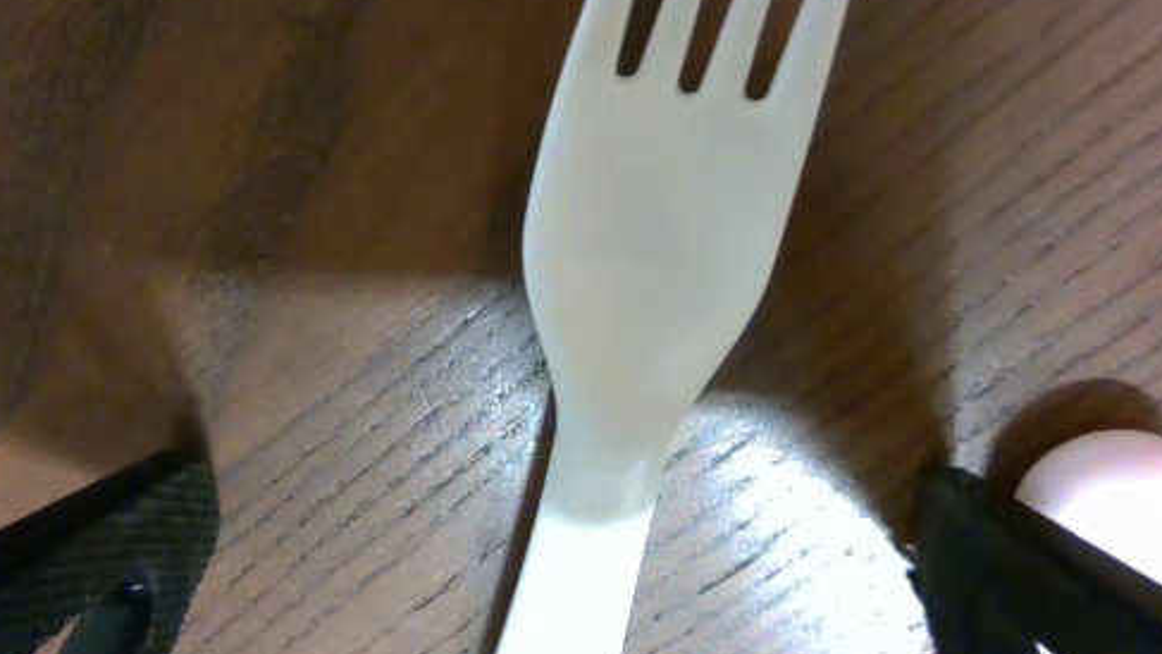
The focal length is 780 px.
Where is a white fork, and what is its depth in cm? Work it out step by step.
Position in the image: (666, 165)
Opposite edges: (531, 204), (770, 273)
Apparent size = sqrt((770 - 531)^2 + (273 - 204)^2) = 249 px
Real size ≈ 2.6 cm
Depth = focal length * real size / apparent size = 780 * 2.6 / 249 = 8.1 cm
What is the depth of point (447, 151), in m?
0.08
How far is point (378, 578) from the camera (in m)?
0.10
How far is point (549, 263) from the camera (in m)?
0.08
